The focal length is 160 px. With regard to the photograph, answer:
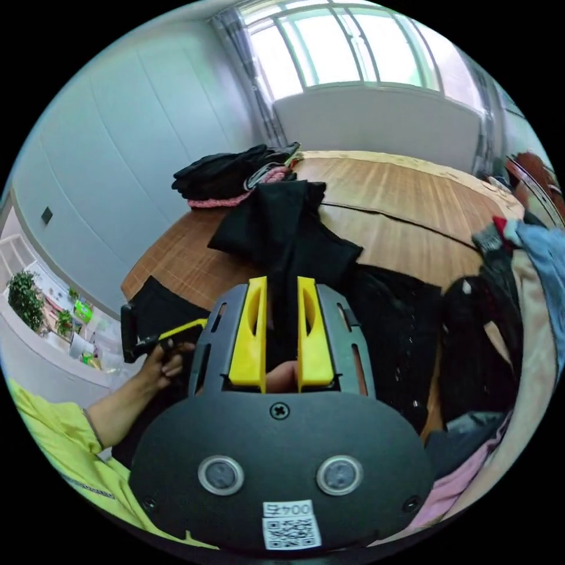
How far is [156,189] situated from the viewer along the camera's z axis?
100.8cm

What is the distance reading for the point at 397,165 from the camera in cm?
62.7

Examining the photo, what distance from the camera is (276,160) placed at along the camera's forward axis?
2.081 feet

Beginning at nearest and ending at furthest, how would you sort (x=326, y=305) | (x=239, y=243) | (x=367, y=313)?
(x=326, y=305), (x=367, y=313), (x=239, y=243)

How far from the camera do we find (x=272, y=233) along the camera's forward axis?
343 mm

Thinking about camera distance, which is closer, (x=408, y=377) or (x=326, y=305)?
(x=326, y=305)

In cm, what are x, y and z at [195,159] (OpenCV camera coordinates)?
(-84.0, -121.4, 113.9)

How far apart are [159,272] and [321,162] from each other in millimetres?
1045

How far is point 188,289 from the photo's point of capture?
1.519 feet

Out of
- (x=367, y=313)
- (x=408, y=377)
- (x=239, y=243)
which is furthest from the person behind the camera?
(x=239, y=243)

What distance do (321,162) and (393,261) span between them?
817mm

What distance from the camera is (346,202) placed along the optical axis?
0.504 m

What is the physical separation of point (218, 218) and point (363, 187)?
633 mm

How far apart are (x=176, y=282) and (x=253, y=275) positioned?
0.306 m

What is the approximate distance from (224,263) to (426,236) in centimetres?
60.7

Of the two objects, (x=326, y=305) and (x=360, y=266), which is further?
(x=360, y=266)

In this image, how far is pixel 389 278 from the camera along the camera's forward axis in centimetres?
29.8

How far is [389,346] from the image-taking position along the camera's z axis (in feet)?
0.781

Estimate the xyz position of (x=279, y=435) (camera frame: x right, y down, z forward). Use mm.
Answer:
(-1, 44, 38)

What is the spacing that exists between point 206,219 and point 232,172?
0.907ft

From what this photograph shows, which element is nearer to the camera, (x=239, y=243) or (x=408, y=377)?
(x=408, y=377)

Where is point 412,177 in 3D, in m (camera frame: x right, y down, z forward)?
(0.619, -0.530, 0.531)

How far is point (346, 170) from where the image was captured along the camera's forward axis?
660 mm
